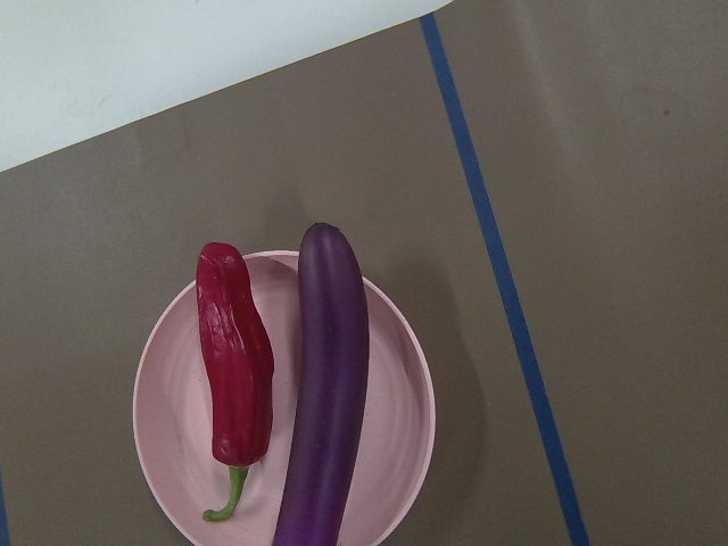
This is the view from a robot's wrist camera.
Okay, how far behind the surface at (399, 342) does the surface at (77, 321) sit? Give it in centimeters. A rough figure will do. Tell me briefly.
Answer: 7 centimetres behind.
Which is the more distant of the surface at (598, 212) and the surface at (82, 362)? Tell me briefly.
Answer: It would be the surface at (82, 362).
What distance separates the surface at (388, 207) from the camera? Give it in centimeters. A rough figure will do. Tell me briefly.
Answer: Depth: 35 centimetres.
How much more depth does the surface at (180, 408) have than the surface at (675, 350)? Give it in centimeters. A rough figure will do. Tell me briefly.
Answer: 6 centimetres behind.
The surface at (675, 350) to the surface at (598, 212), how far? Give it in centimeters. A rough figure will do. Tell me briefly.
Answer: 9 centimetres
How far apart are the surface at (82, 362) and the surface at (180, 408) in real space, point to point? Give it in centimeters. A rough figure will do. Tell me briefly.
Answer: About 9 centimetres apart.
